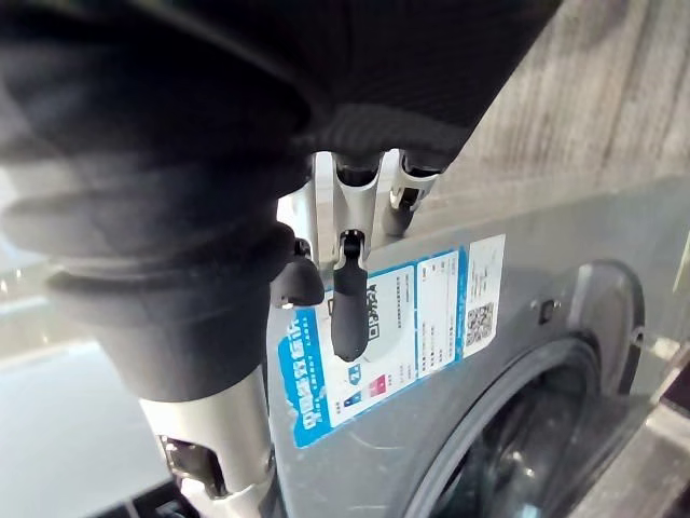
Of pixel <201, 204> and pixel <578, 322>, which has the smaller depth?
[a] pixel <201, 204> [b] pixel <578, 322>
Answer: a
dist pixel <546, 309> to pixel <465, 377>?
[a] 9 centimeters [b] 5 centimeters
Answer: a
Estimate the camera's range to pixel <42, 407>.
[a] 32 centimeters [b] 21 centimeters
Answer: b
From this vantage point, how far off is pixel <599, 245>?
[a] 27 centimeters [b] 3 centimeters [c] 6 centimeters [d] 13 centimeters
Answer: a
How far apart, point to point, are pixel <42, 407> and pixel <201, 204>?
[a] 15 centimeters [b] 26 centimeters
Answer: b
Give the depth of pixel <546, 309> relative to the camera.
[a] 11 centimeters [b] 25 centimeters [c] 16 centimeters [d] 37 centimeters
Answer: b
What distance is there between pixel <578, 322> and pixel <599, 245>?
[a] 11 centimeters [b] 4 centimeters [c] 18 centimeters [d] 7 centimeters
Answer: d
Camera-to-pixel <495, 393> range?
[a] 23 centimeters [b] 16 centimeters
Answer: a
